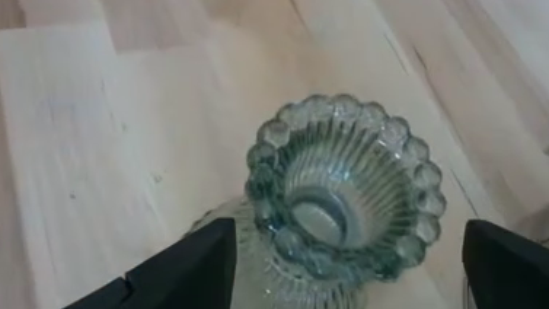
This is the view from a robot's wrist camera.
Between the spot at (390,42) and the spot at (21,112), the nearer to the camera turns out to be the spot at (21,112).
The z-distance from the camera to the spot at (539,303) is 7 centimeters.
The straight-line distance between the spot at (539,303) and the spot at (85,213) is 15 centimeters.
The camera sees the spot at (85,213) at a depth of 18 centimeters.
